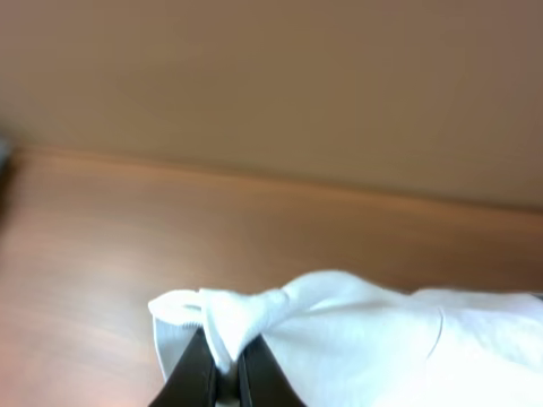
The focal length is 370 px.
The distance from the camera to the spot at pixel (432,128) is 32.9 cm.
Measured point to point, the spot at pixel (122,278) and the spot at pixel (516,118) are 42.8 cm apart.
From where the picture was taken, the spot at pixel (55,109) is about 45.1 cm away.
